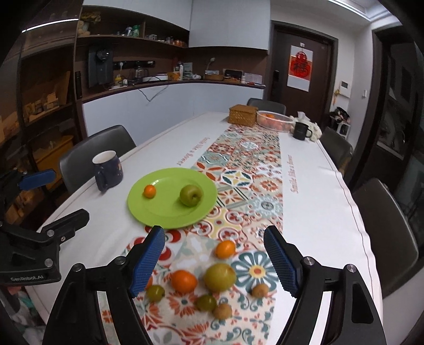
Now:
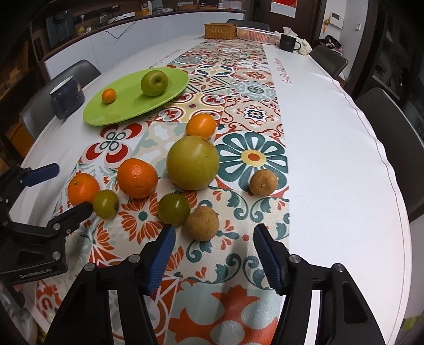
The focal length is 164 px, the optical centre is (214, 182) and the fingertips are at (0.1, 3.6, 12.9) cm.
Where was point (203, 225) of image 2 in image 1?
[224, 314]
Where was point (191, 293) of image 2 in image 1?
out of view
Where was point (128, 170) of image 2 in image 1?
[181, 278]
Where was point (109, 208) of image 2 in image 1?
[160, 295]
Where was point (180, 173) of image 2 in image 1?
[213, 285]
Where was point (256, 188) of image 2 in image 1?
[255, 294]
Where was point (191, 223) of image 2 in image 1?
[218, 312]
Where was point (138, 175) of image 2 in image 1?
[188, 282]
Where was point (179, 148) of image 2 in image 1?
[215, 271]
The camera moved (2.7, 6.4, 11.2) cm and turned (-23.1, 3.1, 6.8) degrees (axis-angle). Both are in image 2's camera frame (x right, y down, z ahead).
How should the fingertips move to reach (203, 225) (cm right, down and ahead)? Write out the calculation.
Match in image 1: (224, 314)
Lens distortion: too large to triangulate
Estimated depth: about 12.0 cm
Right of the camera = (x - centre x) * depth / focal length = (203 - 214) * 12.0 / 164 = -0.8 cm
Down from the camera = (y - centre y) * depth / focal length = (225 - 182) * 12.0 / 164 = 3.1 cm
Offset = (right, down, depth) - fingertips = (-0.8, 3.1, 12.0) - (0.1, 3.6, 12.9) = (-0.9, -0.5, -0.9) cm
Would closing now pinch that exact spot? yes
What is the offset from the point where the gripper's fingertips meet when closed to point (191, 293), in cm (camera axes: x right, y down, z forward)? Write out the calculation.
Match in image 1: out of view, so can't triangulate
Estimated depth: about 11.2 cm
Right of the camera: about -1.9 cm
Down from the camera: about 9.1 cm
Offset = (right, down, depth) - fingertips = (-1.9, 9.1, 11.2) - (0.1, 3.6, 12.9) = (-2.0, 5.5, -1.7) cm
Would closing now pinch that exact spot? no
